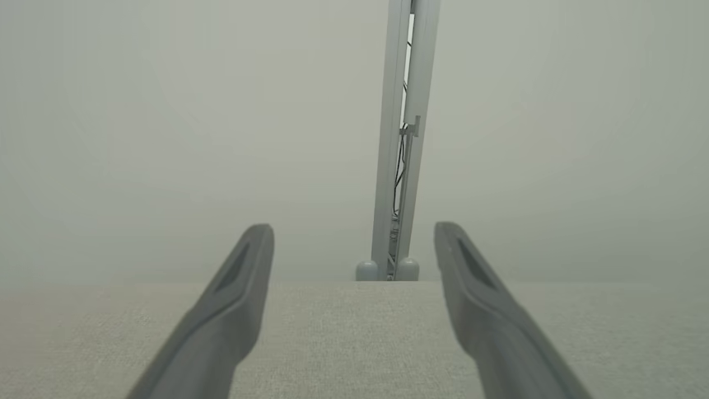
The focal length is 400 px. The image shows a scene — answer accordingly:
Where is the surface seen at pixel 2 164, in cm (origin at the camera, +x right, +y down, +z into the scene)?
(-56.7, -5.7, 64.3)

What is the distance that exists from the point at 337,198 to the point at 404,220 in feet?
0.42

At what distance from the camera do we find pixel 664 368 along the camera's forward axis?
1.046 feet

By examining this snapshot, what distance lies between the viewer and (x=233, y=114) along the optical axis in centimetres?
63.6

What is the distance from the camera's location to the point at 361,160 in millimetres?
674

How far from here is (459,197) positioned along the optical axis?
713 mm

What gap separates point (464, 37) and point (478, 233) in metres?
0.34

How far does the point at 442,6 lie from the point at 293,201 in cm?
38.7

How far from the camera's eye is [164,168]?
659 millimetres

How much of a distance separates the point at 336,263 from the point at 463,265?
659 millimetres

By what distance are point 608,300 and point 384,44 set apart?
0.46m

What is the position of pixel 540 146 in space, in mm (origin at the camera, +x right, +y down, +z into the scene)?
(318, -92, 686)

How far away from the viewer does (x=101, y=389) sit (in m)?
0.29

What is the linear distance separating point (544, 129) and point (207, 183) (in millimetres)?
570

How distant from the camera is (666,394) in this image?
0.29 m

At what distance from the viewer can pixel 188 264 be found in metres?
0.72

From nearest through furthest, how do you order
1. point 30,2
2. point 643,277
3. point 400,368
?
point 400,368 → point 30,2 → point 643,277

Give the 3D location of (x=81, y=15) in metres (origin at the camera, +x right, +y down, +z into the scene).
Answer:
(-0.390, -0.264, 0.576)

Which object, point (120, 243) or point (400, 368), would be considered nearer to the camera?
point (400, 368)

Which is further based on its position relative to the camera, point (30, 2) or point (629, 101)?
point (629, 101)

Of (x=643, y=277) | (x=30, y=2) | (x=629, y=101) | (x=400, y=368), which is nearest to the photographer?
(x=400, y=368)

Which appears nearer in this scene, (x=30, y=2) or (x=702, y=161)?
(x=30, y=2)

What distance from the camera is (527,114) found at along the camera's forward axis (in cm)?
66.8
